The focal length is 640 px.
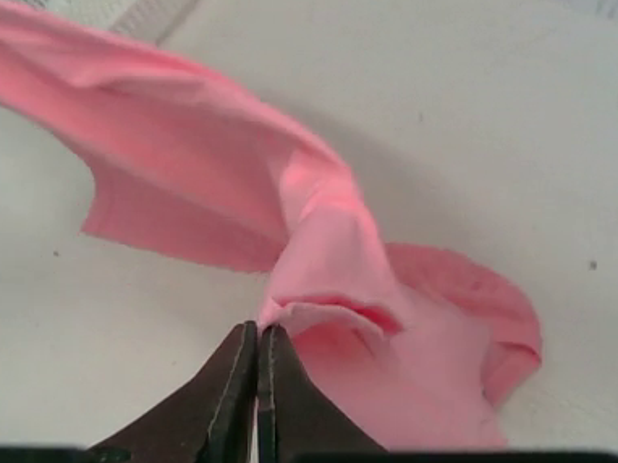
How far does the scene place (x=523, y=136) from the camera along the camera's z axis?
0.581 m

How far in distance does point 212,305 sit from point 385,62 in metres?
0.299

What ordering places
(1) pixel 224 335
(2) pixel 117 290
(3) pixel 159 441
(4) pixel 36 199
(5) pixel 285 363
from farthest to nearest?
1. (4) pixel 36 199
2. (2) pixel 117 290
3. (1) pixel 224 335
4. (5) pixel 285 363
5. (3) pixel 159 441

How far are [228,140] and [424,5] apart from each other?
1.729 ft

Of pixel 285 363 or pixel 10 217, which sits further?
pixel 10 217

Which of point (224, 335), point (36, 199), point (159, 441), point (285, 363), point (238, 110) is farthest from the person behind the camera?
point (36, 199)

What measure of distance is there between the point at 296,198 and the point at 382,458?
0.541 feet

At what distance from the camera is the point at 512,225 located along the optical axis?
55.3cm

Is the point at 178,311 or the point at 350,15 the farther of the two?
the point at 350,15

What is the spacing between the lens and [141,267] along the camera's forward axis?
2.108ft

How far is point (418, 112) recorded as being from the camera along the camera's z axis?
621 mm

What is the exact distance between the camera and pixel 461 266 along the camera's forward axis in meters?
0.547

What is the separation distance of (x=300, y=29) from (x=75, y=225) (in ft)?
1.070

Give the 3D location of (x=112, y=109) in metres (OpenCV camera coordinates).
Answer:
(-0.067, -0.041, 0.214)

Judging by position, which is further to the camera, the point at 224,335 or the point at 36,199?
the point at 36,199

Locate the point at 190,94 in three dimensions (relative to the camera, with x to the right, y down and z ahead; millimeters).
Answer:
(-37, -42, 198)

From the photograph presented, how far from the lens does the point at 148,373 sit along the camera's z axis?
595mm

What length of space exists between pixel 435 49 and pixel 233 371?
0.589 m

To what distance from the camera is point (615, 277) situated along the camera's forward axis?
51.2 centimetres

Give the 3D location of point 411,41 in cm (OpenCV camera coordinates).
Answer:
(10.3, -19.2, 65.6)

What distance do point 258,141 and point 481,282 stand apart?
37.5 cm

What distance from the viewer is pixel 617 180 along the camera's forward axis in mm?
542

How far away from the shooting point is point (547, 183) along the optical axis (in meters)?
0.558
